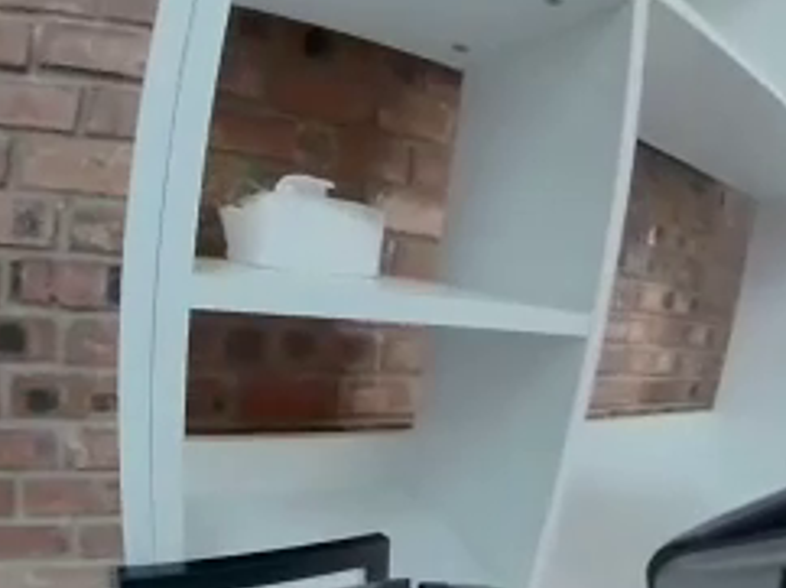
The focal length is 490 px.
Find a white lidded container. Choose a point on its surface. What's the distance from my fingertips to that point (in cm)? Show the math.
Where the fingertips would meet: at (440, 565), depth ≈ 11.0 cm
White lidded container: at (293, 225), depth ≈ 34.1 cm
Forward = object depth - fingertip depth = 34.1 - 11.0 = 23.1 cm
Right of the fingertips ≈ -8.9 cm
Down from the fingertips ≈ -13.6 cm
Total distance = √(forward² + right² + down²) = √(23.1² + (-8.9)² + (-13.6)²) = 28.2 cm
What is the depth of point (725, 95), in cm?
43.6
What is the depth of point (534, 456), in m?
0.374
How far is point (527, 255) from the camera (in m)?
0.393
